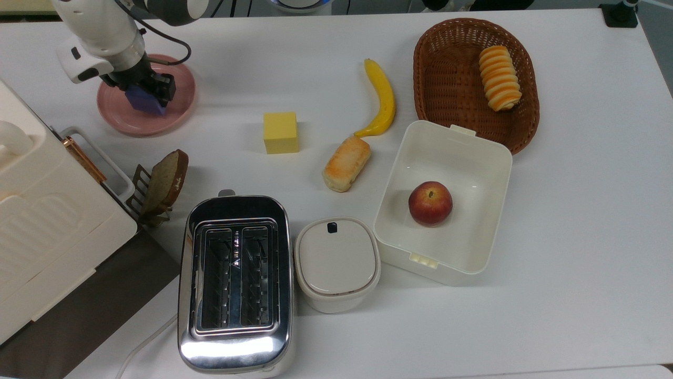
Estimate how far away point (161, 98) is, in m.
0.889
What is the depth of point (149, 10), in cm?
68.9
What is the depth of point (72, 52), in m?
0.723
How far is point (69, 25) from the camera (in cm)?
64.2
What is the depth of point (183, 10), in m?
0.670
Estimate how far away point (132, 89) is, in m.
0.921
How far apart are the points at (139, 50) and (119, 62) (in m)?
0.037
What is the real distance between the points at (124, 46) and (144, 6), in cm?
7.0
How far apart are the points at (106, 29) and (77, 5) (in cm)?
5.5
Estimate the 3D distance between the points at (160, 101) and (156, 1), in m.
0.282
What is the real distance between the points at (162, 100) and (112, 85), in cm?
9.0
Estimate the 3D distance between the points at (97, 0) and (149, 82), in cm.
23.3
